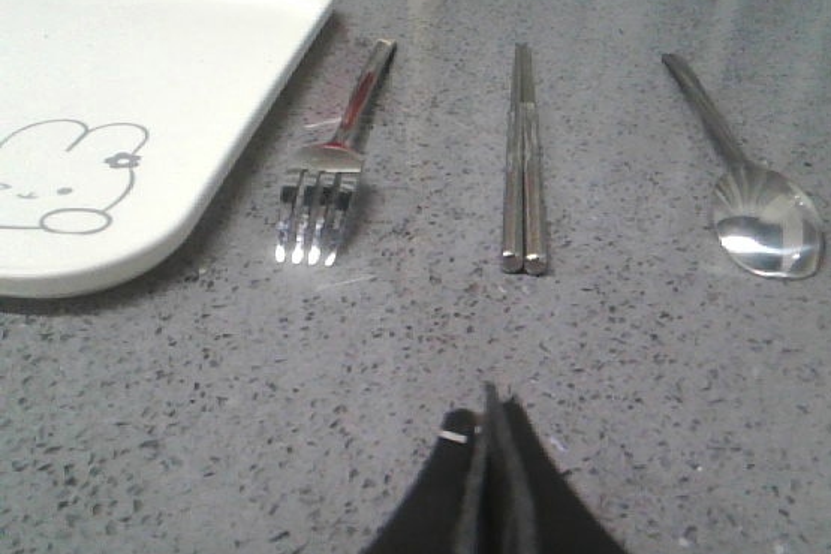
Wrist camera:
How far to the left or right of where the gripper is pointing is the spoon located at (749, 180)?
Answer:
9.7 cm to the right
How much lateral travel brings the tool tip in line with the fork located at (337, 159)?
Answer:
4.9 cm to the left
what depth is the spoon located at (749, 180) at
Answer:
27.3 cm
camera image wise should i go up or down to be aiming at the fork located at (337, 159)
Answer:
up
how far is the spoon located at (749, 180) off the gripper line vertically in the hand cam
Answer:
0.3 cm up
